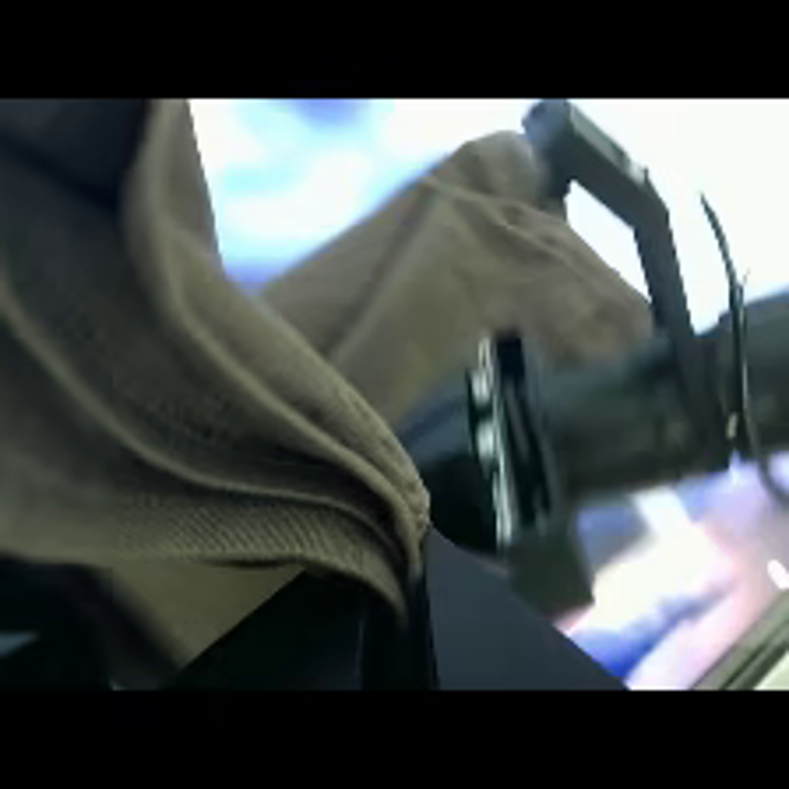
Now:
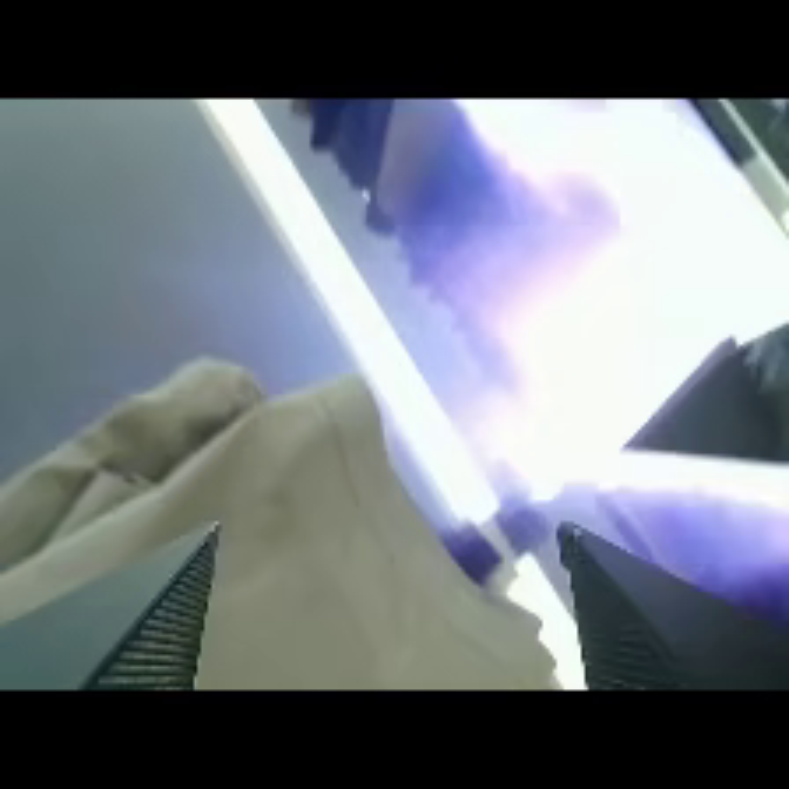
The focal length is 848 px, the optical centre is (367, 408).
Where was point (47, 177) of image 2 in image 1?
out of view
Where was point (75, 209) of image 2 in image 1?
out of view
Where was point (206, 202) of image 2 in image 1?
out of view
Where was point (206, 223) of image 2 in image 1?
out of view
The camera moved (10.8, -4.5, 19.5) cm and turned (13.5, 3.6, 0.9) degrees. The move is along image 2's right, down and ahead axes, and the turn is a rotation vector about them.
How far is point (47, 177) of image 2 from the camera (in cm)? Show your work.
Same point in image 1: out of view, so can't triangulate
Estimated depth ≈ 39.5 cm
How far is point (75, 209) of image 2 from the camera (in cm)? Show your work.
Same point in image 1: out of view, so can't triangulate
Estimated depth ≈ 39.5 cm
